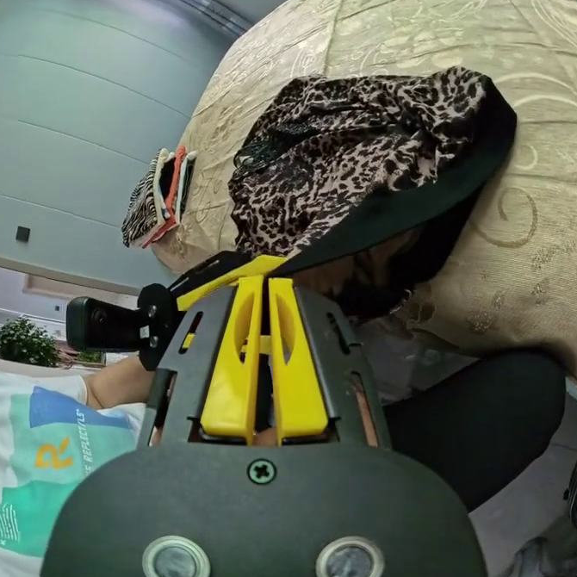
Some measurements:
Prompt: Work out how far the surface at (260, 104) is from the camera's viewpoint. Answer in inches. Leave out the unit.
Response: 28.2

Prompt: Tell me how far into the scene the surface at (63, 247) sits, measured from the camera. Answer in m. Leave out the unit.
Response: 1.301

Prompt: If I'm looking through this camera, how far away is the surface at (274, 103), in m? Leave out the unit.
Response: 0.621

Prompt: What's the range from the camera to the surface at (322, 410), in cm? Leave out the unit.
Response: 6.6

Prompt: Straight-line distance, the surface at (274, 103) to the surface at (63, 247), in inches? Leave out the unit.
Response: 71.8

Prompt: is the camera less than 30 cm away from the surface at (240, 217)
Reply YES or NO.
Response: NO.

